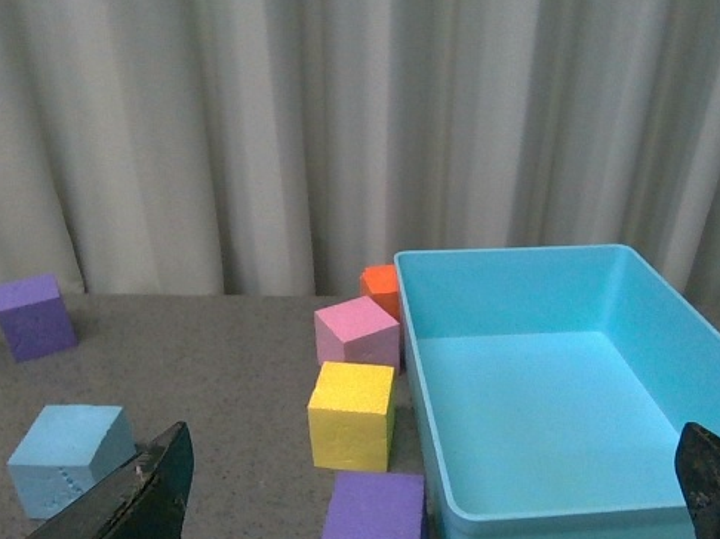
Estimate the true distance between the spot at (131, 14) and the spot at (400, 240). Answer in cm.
~36.6 centimetres
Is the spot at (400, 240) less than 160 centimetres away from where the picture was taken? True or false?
true
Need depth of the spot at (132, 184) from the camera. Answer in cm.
~66.6 centimetres
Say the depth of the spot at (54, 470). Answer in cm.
~39.4 centimetres
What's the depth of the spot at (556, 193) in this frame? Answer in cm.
~71.1 centimetres
